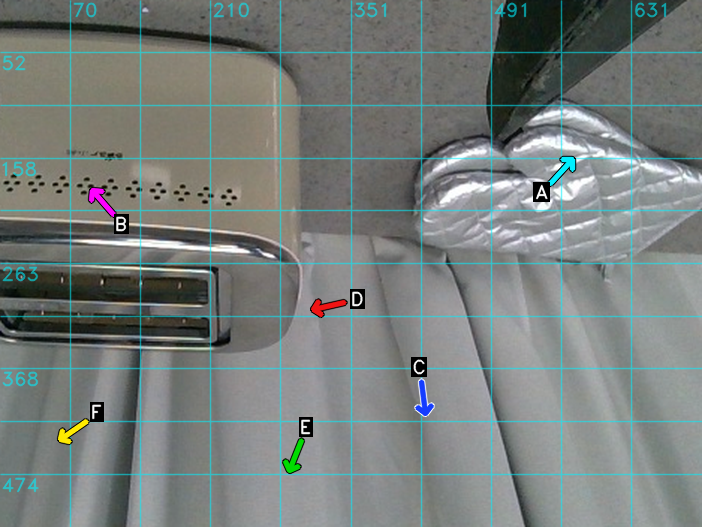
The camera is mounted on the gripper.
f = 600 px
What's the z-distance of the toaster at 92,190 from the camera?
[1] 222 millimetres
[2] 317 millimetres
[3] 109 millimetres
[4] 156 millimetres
[2] 317 millimetres
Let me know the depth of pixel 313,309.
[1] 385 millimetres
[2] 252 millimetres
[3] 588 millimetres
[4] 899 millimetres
[3] 588 millimetres
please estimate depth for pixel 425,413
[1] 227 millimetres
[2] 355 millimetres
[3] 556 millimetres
[3] 556 millimetres
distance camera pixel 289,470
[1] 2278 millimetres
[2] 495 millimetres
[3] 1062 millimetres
[2] 495 millimetres
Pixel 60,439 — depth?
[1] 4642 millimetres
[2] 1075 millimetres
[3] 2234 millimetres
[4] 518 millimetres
[4] 518 millimetres
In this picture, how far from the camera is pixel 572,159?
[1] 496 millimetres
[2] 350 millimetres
[1] 496 millimetres
